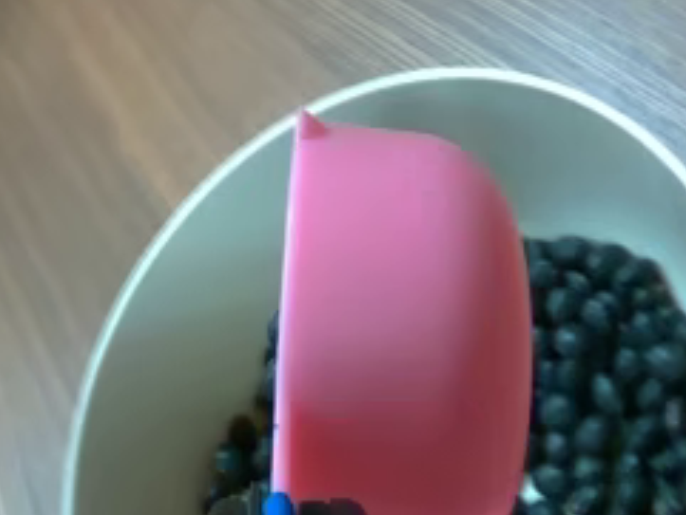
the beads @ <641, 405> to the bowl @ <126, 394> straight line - 13.2 cm
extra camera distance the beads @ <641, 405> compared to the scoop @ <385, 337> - 9.5 cm
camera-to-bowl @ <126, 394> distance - 25.1 cm
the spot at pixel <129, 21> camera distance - 50.6 cm
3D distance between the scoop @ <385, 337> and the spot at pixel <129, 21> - 43.2 cm
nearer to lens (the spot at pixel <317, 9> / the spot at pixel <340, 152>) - the spot at pixel <340, 152>
